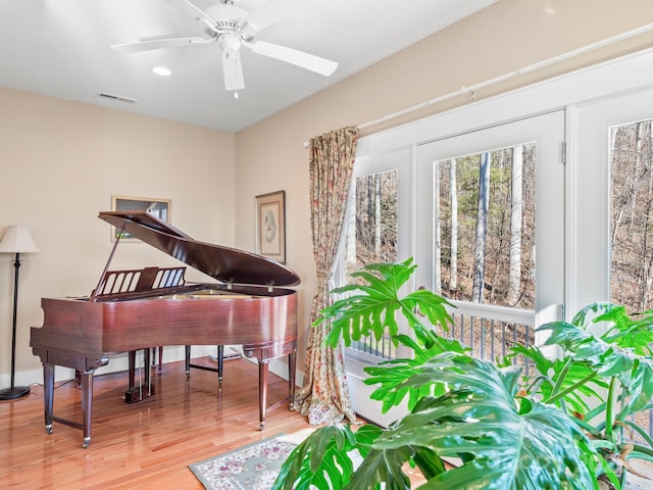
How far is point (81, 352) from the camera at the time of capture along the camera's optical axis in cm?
245

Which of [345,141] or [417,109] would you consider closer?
[417,109]

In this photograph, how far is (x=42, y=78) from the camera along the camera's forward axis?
10.5 ft

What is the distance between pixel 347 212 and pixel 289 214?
3.29 ft

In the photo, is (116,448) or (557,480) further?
(116,448)

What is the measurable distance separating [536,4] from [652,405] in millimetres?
2009

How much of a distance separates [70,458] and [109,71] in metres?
2.94

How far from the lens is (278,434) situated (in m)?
2.70

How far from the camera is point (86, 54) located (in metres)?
2.79

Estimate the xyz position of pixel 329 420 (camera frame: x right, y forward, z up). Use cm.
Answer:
(2, 286, -137)

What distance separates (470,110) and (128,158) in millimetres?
3599

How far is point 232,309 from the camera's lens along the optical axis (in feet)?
8.83

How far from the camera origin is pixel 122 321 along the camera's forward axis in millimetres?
2469

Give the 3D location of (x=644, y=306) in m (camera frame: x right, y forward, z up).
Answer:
(1.45, 1.66, -0.28)

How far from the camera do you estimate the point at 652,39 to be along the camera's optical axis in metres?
1.59

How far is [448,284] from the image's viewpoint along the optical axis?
242 cm

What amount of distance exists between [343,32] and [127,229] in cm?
219

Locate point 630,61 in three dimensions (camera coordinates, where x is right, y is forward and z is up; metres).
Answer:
(1.37, 1.65, 0.83)

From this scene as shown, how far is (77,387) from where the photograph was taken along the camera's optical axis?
3482 mm

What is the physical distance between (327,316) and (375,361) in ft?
6.30

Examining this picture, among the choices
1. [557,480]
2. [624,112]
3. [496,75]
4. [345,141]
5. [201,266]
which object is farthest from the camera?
[201,266]

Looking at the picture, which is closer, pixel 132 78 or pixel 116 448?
pixel 116 448

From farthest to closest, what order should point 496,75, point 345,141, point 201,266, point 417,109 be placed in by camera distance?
1. point 201,266
2. point 345,141
3. point 417,109
4. point 496,75
